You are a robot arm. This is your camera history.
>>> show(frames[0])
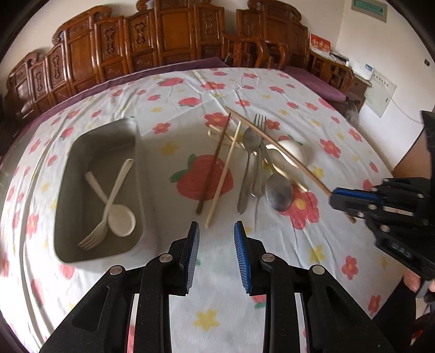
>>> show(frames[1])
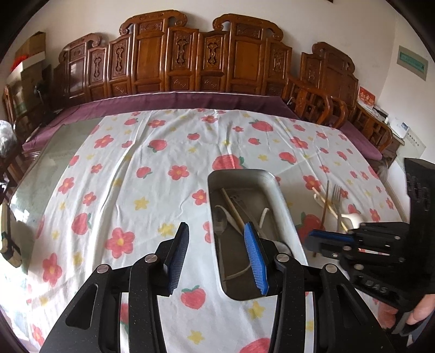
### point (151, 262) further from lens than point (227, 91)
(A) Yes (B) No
B

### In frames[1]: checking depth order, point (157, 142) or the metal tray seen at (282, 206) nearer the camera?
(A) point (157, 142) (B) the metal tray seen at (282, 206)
B

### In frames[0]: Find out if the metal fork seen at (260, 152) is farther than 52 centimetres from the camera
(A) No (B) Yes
A

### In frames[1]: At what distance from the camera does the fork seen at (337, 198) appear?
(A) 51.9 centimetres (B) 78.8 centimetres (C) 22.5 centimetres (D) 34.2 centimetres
D

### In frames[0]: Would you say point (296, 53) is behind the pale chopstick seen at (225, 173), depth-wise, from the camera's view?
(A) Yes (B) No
A

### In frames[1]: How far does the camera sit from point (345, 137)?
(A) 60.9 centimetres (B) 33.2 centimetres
A

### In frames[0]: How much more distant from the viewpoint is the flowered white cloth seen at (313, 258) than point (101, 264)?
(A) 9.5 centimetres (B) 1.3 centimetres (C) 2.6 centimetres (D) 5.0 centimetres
D

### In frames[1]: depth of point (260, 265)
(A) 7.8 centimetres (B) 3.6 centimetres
A

